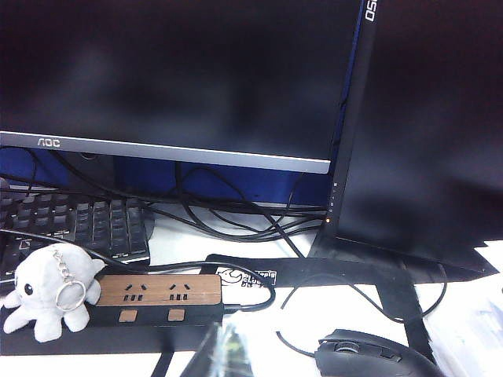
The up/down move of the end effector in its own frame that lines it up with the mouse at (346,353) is 20 cm down.
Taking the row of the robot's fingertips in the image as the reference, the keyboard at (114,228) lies above it.
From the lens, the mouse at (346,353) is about 31 cm away.
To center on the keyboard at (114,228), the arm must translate left.
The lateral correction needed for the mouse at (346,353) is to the right.
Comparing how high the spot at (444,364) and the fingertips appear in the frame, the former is lower.
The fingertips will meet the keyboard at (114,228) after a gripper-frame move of 16 cm left, 18 cm down and 26 cm forward.
